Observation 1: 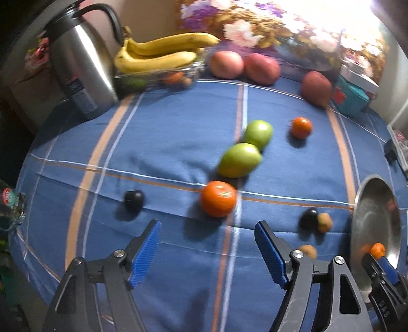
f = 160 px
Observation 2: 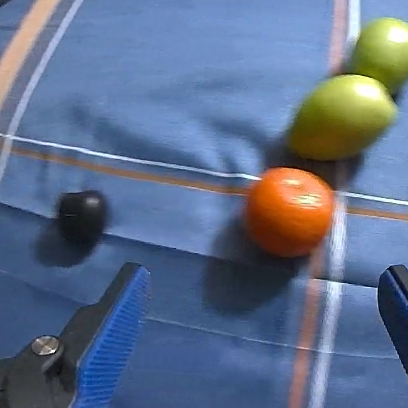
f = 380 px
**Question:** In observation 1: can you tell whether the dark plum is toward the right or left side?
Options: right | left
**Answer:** left

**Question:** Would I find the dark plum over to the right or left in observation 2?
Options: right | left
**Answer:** left

